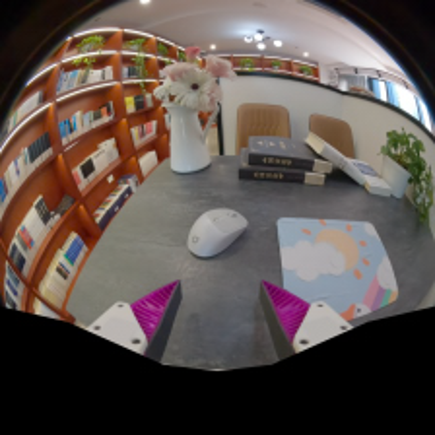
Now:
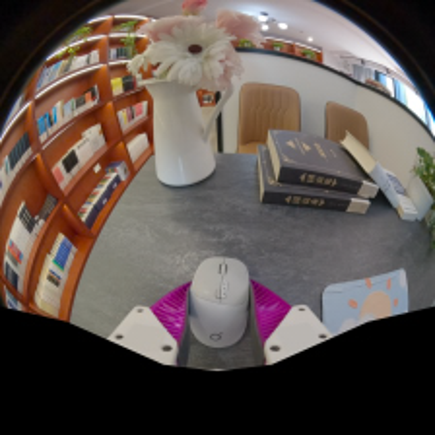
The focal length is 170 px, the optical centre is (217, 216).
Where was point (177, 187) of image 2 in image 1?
[185, 173]
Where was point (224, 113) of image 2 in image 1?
[224, 129]
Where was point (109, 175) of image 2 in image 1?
[121, 186]
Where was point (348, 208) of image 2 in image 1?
[305, 180]
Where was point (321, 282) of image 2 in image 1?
[276, 216]
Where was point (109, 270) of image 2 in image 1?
[135, 215]
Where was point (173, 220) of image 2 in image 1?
[181, 188]
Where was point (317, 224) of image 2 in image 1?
[277, 188]
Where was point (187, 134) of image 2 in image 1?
[191, 139]
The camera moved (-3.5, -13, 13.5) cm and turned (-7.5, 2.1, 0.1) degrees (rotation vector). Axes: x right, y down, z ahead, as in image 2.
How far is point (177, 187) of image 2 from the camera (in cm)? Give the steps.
In image 1: (185, 173)
Lens distortion: small
Corrected for the turn = (185, 173) rotated by (7.5, -2.1, -0.1) degrees = (177, 148)
Parallax in y = 148 - 187 = -39 px
Pixels from centre = 148 - 216 = -68 px
Depth = (focal length · move down - pixels from centre · move ahead) / parallax = (170 · (-13) - (-68) · 13.5) / (-39) = (-2210 - (-918)) / (-39) = -1292 / (-39) = 33.1 cm
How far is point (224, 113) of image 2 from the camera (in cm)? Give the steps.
In image 1: (224, 129)
Lens distortion: too large to triangulate
Depth by eye ≈ 109.7 cm
